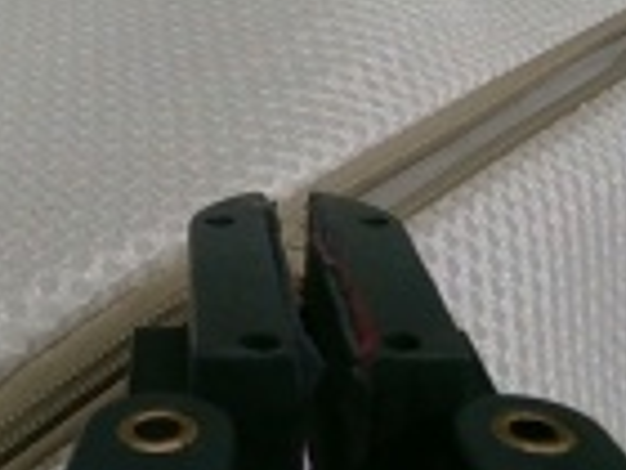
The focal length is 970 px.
the surface at (x=203, y=38) camera range (cm): 20.5
the surface at (x=377, y=387) camera depth (cm): 7.9
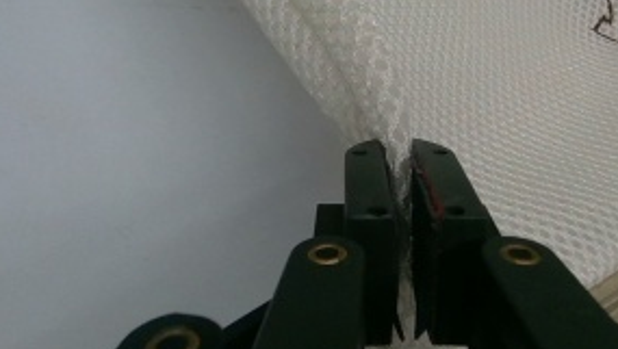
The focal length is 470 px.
the surface at (x=423, y=115) camera range (cm): 17.2
the surface at (x=137, y=287) camera depth (cm): 14.1
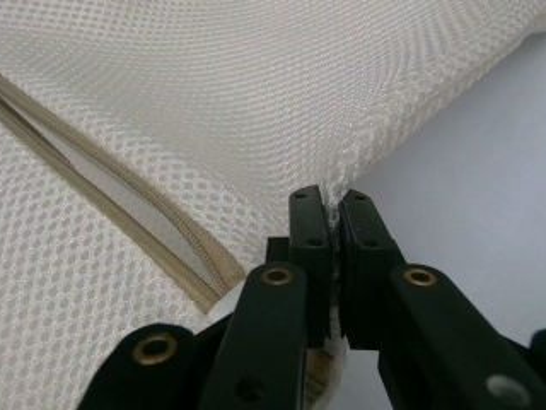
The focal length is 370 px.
the surface at (x=306, y=82) camera range (cm): 17.6
the surface at (x=372, y=57) camera depth (cm): 17.3
